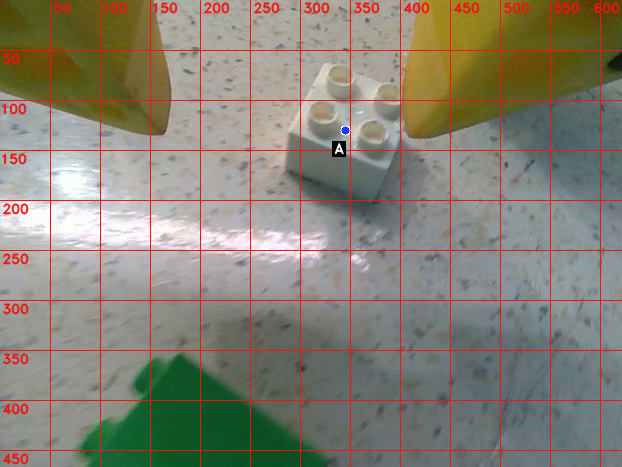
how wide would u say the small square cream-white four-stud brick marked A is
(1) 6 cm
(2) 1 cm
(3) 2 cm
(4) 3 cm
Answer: 4
